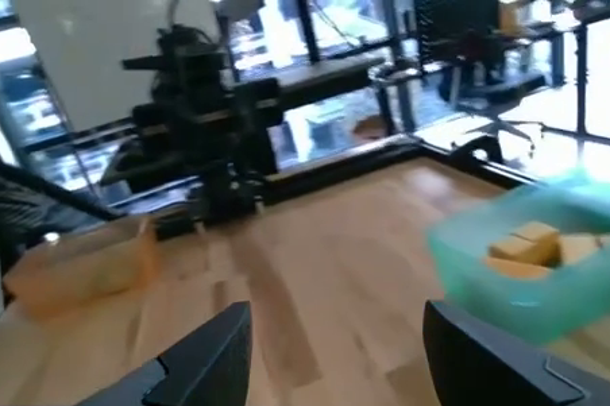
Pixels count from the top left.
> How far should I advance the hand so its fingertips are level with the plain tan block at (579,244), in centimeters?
27.2
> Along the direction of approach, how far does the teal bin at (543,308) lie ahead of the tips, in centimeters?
17.0
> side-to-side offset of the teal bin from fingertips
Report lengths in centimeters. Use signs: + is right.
15.6
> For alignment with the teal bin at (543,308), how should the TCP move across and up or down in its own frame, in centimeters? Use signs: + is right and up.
(15.6, -9.2)
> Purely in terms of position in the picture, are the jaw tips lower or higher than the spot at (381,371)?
higher
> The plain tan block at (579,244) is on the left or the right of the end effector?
right
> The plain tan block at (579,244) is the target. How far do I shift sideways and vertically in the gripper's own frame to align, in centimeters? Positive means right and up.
(24.0, -8.3)
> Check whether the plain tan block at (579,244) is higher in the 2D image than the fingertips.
yes
